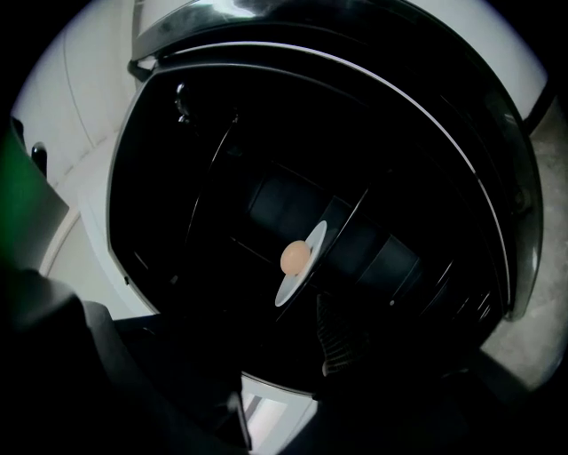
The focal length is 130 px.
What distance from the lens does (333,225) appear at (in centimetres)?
37.3

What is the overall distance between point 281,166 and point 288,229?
186mm

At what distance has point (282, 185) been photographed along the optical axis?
0.378m

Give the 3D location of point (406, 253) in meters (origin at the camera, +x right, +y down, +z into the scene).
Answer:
(0.404, 0.086, 0.356)

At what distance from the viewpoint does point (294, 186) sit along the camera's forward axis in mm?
371

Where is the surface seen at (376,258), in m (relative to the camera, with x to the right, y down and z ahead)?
(0.291, 0.096, 0.375)

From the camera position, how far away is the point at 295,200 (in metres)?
0.378

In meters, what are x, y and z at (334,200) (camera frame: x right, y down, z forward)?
(0.135, -0.077, 0.357)

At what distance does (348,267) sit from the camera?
1.301ft

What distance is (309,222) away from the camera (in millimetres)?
382

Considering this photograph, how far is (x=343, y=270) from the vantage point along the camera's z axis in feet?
1.315

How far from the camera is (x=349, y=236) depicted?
0.377 m

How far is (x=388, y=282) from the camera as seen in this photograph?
38.5 cm
